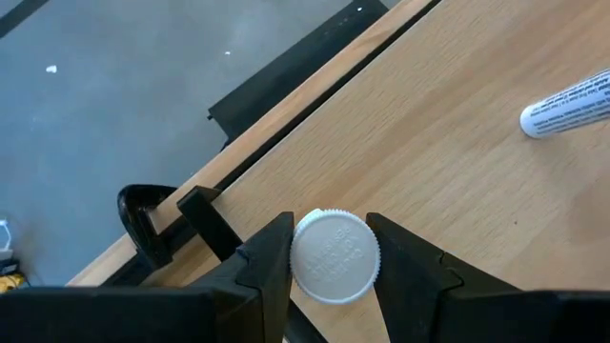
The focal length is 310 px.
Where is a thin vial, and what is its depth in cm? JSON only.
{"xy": [567, 105], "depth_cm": 12.2}
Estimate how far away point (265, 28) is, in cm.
119.0
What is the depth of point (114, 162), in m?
1.17
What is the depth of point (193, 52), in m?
1.19
